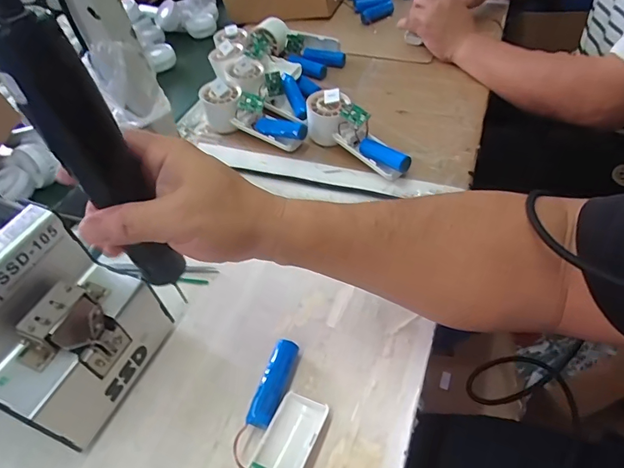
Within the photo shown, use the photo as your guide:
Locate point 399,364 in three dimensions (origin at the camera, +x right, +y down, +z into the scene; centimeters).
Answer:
(7.7, 11.4, 37.1)

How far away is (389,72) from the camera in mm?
692

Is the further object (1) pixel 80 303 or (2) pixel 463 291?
(1) pixel 80 303

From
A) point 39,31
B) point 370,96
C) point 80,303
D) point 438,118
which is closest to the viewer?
point 39,31

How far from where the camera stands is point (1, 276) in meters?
0.313

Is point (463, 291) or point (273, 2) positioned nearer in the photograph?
point (463, 291)

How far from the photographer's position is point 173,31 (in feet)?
2.933

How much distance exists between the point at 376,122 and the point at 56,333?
1.522 feet

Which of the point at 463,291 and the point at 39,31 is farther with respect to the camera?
the point at 463,291

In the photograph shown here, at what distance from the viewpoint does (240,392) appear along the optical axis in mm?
374

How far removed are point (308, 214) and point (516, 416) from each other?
2.276 ft

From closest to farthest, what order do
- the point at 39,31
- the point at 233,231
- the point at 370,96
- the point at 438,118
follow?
the point at 39,31 < the point at 233,231 < the point at 438,118 < the point at 370,96

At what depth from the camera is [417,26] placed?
0.690 meters

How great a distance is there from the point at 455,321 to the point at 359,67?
0.532m

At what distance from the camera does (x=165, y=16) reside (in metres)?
0.881

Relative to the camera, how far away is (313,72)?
68.9cm

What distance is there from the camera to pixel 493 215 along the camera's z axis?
305mm

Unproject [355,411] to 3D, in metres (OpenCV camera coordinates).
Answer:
(0.037, 0.147, 0.352)

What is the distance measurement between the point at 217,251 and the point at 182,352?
0.163 metres

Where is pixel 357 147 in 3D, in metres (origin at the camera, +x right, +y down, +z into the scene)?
(0.059, -0.111, 0.546)

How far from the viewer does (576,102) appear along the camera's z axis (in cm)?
52.7

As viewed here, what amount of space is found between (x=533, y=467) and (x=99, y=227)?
0.491 metres

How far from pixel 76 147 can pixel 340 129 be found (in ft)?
1.159
